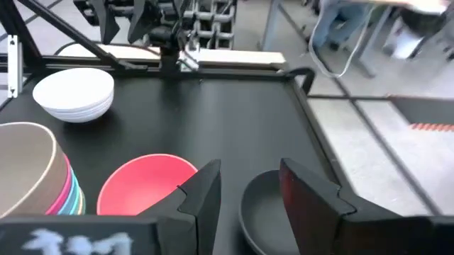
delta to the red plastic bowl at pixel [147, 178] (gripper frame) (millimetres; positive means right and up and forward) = -148, -159, 236
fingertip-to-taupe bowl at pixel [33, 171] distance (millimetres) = 332
